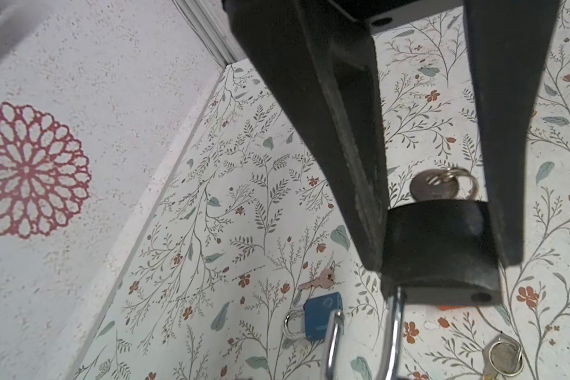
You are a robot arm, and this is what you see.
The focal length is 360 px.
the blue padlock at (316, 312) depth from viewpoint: 335 millimeters.
